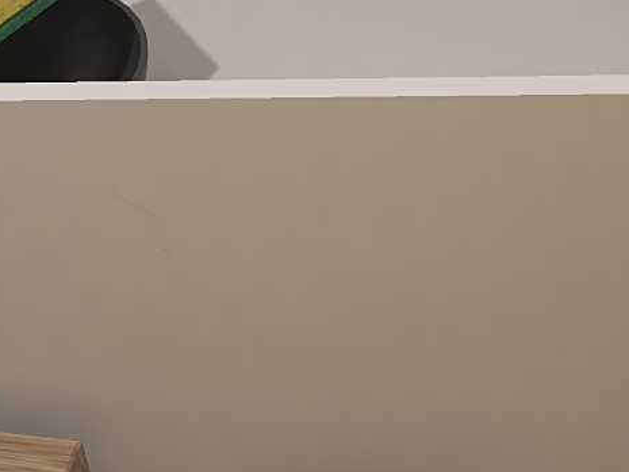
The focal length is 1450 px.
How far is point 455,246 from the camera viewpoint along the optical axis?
39.7cm

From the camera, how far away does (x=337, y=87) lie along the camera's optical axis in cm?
37.2

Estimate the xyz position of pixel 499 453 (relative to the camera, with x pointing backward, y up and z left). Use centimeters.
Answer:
(-45.0, -6.7, -5.7)

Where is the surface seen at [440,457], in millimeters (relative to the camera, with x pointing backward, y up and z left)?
(-455, -70, -39)

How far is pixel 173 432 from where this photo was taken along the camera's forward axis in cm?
46.0

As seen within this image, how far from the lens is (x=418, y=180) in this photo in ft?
1.258

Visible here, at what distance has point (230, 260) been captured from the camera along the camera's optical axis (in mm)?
409

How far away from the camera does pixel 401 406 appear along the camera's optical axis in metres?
0.441

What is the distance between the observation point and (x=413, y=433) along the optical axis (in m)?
0.448

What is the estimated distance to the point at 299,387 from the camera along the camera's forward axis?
0.440 meters

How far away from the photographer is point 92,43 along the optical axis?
0.657 metres
